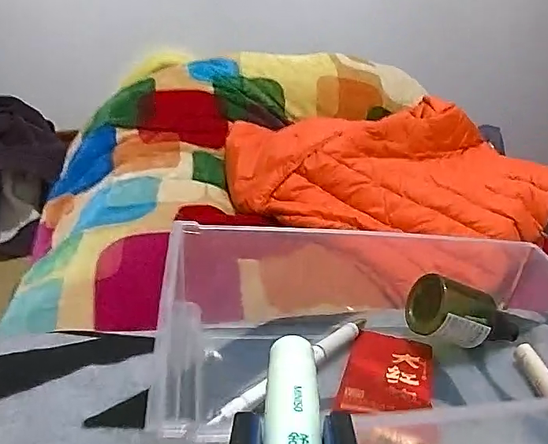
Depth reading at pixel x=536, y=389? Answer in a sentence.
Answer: Pixel x=536, y=389 sits about 0.276 meters away.
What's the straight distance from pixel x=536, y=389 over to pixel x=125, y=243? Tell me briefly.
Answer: Roughly 0.433 meters in a straight line.
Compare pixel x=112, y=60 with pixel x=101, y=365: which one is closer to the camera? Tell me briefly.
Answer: Pixel x=101, y=365, I think.
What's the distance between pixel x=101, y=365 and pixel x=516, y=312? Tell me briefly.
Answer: Estimated: 0.300 meters.
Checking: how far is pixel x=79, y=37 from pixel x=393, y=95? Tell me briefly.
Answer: Roughly 1.174 meters in a straight line.
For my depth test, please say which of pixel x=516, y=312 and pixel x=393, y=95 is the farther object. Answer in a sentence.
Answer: I think pixel x=393, y=95.
